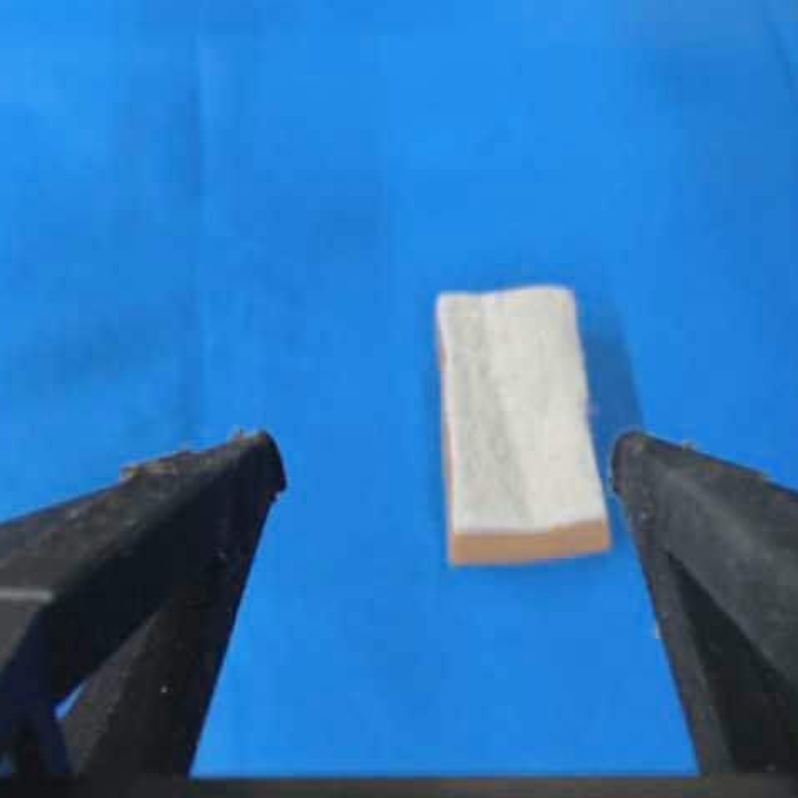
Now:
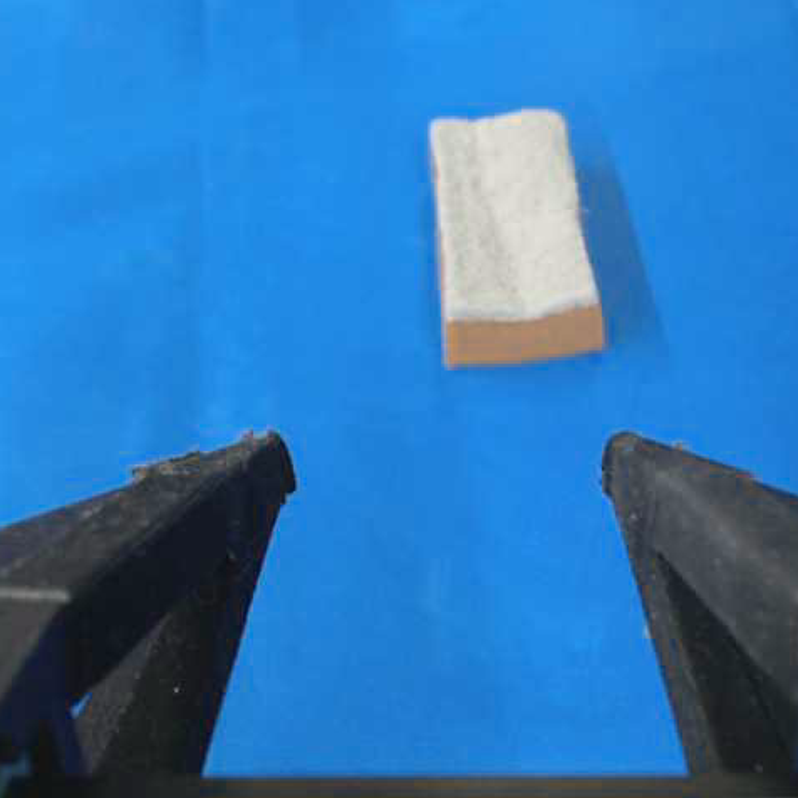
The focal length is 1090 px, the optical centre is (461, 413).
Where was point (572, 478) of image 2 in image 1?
[574, 697]
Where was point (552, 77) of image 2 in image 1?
[560, 229]
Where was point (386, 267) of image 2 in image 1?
[391, 444]
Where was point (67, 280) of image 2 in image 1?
[69, 443]
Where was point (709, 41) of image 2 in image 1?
[719, 194]
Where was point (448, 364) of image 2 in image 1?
[450, 562]
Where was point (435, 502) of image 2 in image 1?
[438, 718]
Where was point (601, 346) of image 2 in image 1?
[605, 547]
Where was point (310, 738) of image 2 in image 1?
out of view
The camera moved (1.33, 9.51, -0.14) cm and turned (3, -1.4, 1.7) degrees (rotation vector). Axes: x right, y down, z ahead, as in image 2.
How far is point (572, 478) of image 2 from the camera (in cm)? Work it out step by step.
Match in image 1: (574, 697)
Lens distortion: small
With the camera's turn undone = (574, 697) rotated by (-3, 1.4, -1.7) degrees = (612, 756)
Shift in y = 756 − 478 = 278 px
Pixels from centre = 756 − 413 = 343 px
Depth = (focal length × move down − pixels from centre × move ahead) / shift = (1090 × 9.51 − 343 × (-0.14)) / 278 = (10365.9 − (-48.02)) / 278 = 10413.92 / 278 = 37.5 cm
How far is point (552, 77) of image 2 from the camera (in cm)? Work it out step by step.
Match in image 1: (560, 229)
Lens distortion: small
With the camera's turn undone = (560, 229) rotated by (-3, 1.4, -1.7) degrees = (581, 284)
Shift in y = 284 − 77 = 207 px
Pixels from centre = 284 − 413 = -129 px
Depth = (focal length × move down − pixels from centre × move ahead) / shift = (1090 × 9.51 − (-129) × (-0.14)) / 207 = (10365.9 − 18.06) / 207 = 10347.84 / 207 = 50.0 cm
